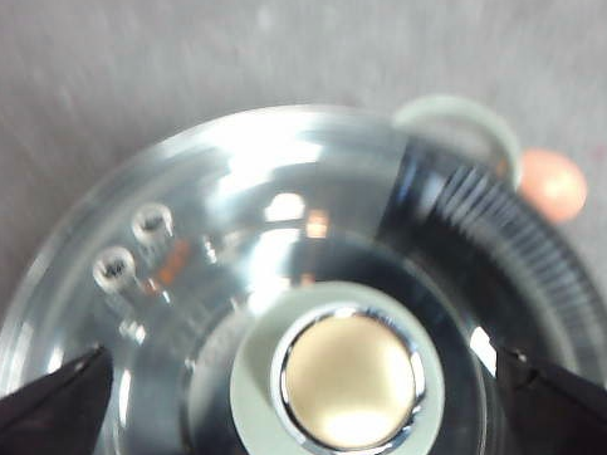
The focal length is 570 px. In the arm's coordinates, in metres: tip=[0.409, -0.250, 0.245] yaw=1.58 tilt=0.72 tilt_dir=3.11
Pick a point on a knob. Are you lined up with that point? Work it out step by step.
Knob: at (339, 389)
Going straight down, the gripper lands at: (299, 385)
Error right in the picture: about 0.012 m
Error up in the picture: about -0.002 m
Picture right, in the arm's axes = (cos(yaw), sin(yaw)) = (cos(1.58), sin(1.58)) = (-0.009, 1.000)
Picture up, in the arm's axes = (-sin(yaw), cos(yaw)) = (-1.000, -0.009)
Move = error right * picture right + error up * picture up = 0.012 * (-0.009, 1.000) + (-0.002) * (-1.000, -0.009) = (0.002, 0.012) m
Goal = tip + move = (0.409, -0.250) + (0.002, 0.012) = (0.411, -0.238) m
Distance to move = sqrt(0.002^2 + 0.012^2) = 0.012 m
Lined up (within 0.02 m)? 0.012 < 0.02, so yes
